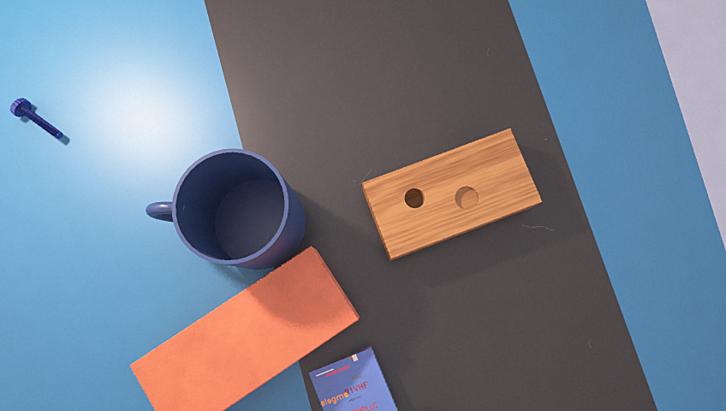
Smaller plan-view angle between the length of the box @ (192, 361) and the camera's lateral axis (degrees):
34°
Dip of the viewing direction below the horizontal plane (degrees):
81°
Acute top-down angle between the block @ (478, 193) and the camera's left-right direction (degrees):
20°
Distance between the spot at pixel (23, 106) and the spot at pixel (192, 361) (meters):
0.31 meters
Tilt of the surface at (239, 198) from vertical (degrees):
90°
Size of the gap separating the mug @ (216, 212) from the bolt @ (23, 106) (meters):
0.15 meters
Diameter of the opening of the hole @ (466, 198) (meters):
0.02 meters
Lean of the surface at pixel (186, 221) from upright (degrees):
0°
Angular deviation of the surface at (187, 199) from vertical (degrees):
0°
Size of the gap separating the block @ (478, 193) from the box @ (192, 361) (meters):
0.05 meters
